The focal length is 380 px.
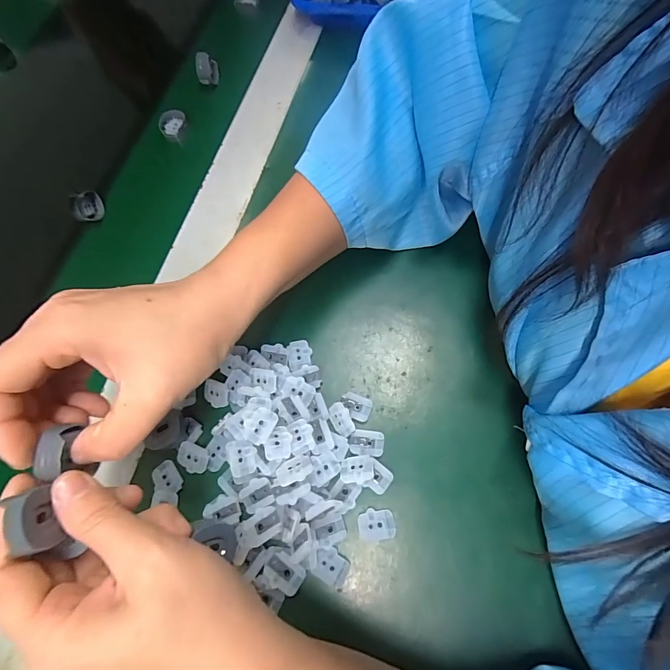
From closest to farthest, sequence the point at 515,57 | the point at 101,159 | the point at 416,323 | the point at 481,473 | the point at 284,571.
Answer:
the point at 515,57 → the point at 284,571 → the point at 481,473 → the point at 416,323 → the point at 101,159

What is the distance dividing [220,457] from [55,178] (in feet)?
3.481

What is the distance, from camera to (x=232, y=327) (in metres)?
0.196

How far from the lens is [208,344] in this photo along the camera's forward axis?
185 mm

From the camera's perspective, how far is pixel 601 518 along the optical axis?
16.4 cm

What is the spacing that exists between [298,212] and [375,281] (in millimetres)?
92

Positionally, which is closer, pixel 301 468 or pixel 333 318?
pixel 301 468

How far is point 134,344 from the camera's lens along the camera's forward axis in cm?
16.8

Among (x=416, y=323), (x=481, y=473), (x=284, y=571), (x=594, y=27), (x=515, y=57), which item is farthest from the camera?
(x=416, y=323)

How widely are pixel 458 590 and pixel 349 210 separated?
0.230 m

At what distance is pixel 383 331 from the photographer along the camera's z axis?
0.906 feet

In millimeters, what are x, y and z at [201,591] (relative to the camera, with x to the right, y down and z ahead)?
(-55, 105, 156)

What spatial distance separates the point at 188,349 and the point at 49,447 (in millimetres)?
75

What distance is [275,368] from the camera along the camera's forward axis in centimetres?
26.1

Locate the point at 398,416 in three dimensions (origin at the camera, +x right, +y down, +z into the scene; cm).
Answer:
(4.2, 5.4, 25.4)

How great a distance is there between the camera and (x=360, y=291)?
0.964ft

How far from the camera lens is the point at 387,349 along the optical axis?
0.888ft

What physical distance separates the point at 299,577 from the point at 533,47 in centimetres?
29.6

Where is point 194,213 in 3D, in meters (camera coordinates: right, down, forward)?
(-0.120, -0.104, 0.329)

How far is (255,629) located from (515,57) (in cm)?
28.6

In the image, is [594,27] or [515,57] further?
[515,57]

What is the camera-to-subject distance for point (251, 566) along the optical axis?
0.223 meters

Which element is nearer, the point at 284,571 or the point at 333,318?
the point at 284,571
